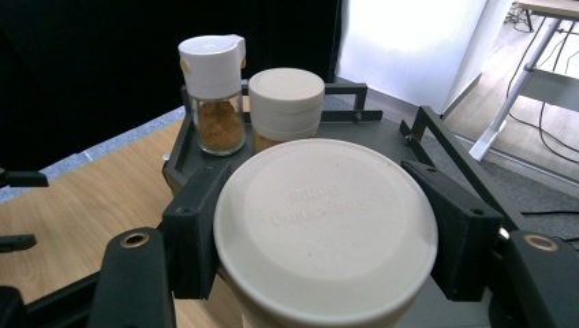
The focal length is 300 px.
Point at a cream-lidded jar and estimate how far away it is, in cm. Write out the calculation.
Position in the image: (286, 89)
Endpoints: (250, 111), (321, 106)
Size in pixels = √((321 − 250)² + (111 − 106)²) = 71 px
Physical size ≈ 4.9 cm
Distance from the camera = focal length × physical size ÷ size in pixels = 300 × 4.9 ÷ 71 = 20.7 cm
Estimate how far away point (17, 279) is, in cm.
35.5
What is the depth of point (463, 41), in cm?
155.6
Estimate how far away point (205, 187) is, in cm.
8.1
